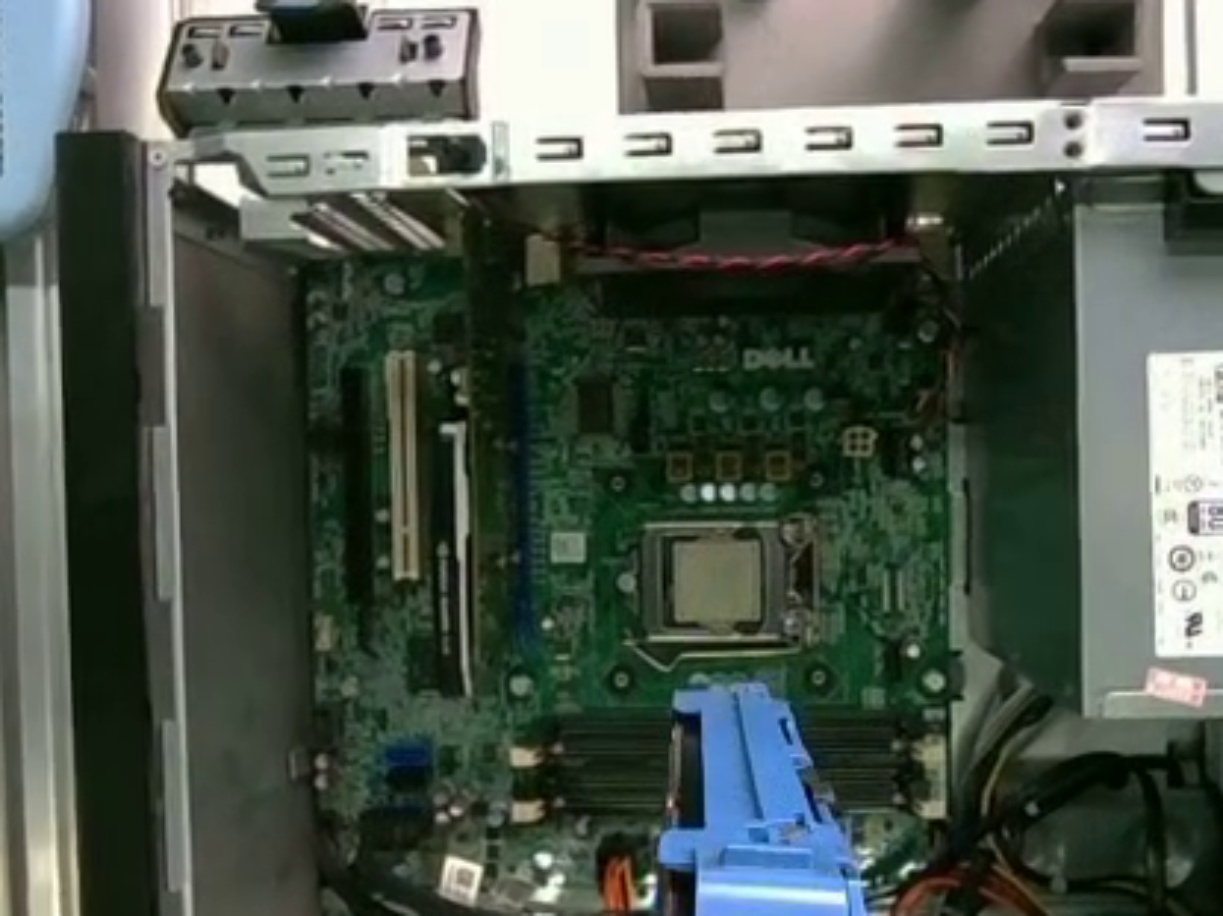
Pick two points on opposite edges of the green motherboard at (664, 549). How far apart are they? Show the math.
Actual size: about 24.0 cm
Edge pixels: (315, 553), (946, 547)
Apparent size = sqrt((946 - 315)^2 + (553 - 547)^2) = 631 px
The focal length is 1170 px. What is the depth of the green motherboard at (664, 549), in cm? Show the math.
Depth = focal length * actual size / apparent size = 1170 * 24.0 / 631 = 44.5 cm
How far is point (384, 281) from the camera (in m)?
0.44
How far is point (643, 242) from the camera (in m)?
0.31
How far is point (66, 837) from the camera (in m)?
0.48
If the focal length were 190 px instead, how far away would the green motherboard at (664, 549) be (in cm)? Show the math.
Depth = focal length * actual size / apparent size = 190 * 24.0 / 631 = 7.2 cm
